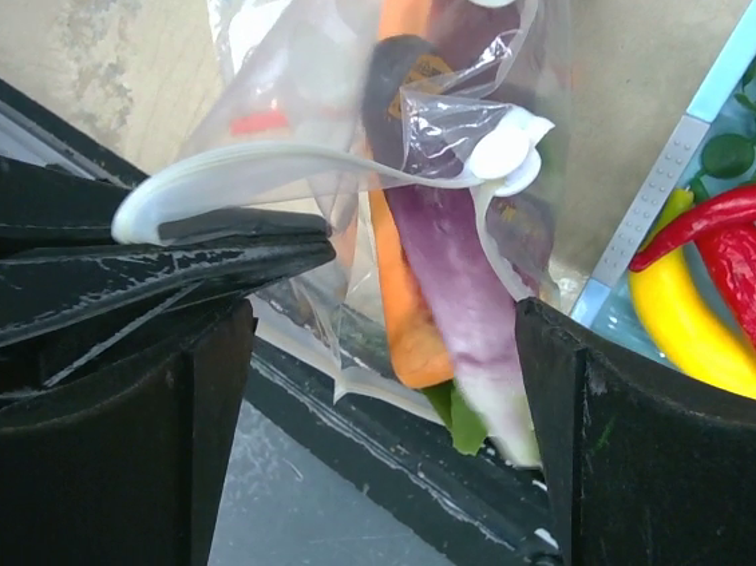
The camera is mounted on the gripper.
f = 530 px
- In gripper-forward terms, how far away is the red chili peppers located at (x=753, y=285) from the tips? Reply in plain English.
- Projected onto the approach axis, the distance from the fingertips to the red chili peppers located at (x=753, y=285) comes to 6.1 centimetres.
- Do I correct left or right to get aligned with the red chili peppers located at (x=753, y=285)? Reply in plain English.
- In this image, the red chili peppers located at (x=753, y=285) sits on the gripper's right.
